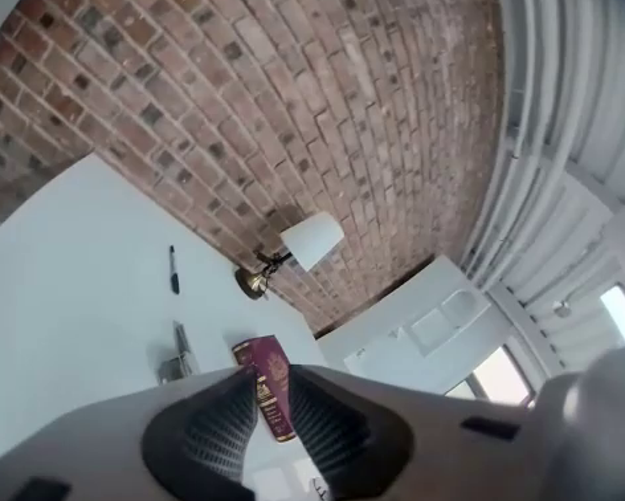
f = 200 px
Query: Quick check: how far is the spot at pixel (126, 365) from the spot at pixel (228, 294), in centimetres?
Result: 36
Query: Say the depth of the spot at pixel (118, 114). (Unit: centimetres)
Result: 27
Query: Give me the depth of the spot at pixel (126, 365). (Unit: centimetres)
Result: 15
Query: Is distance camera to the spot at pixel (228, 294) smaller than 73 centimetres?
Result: yes
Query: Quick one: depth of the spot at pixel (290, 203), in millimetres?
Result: 673
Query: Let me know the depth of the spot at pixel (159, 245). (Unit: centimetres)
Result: 35
